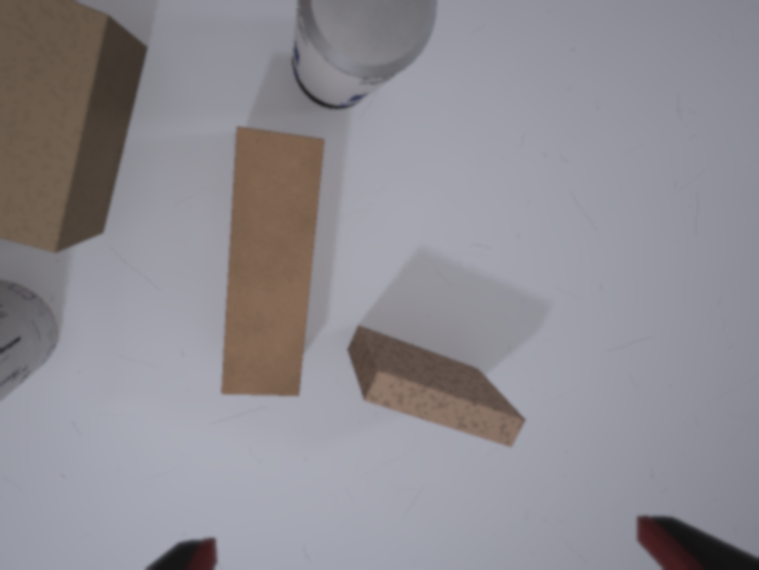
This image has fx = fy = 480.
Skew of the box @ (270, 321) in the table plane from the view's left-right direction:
82 degrees
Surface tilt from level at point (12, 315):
90 degrees
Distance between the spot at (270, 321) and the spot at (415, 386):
0.095 meters
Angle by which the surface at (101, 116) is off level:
90 degrees
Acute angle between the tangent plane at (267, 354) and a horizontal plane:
0 degrees
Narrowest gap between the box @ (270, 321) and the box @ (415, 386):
0.035 meters
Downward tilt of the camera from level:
72 degrees
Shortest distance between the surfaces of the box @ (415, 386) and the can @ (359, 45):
0.149 meters
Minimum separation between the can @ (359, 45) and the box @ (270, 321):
0.021 meters
